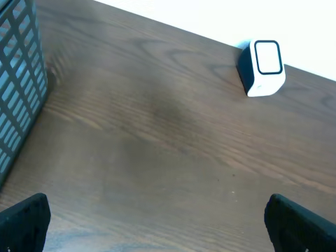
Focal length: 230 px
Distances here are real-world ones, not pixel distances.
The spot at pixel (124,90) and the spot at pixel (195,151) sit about 0.205 m from each other.
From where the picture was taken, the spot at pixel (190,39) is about 0.618 m away.
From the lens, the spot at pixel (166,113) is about 0.508 m away.
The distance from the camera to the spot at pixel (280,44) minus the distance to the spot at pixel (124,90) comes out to 0.112 m.
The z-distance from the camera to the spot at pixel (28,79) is 0.325 m.
